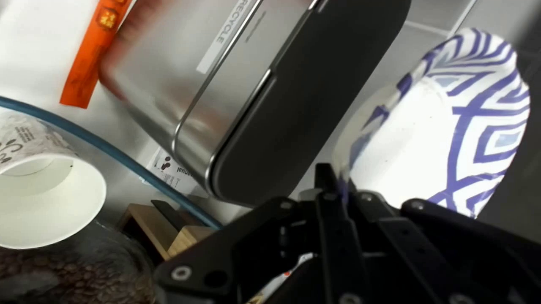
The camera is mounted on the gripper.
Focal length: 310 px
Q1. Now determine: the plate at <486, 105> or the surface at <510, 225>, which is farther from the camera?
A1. the surface at <510, 225>

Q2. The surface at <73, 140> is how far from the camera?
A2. 350 millimetres

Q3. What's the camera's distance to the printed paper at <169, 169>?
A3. 452 millimetres

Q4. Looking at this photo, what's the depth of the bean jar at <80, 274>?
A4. 297 millimetres

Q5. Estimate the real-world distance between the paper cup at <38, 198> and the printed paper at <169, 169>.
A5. 173 millimetres

